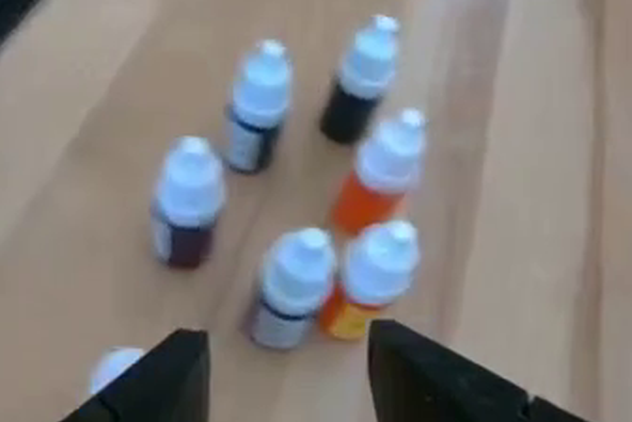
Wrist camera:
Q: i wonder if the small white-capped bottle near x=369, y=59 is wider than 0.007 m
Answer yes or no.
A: yes
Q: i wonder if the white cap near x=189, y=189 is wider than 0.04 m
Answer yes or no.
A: no
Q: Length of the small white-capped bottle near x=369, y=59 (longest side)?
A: about 0.047 m
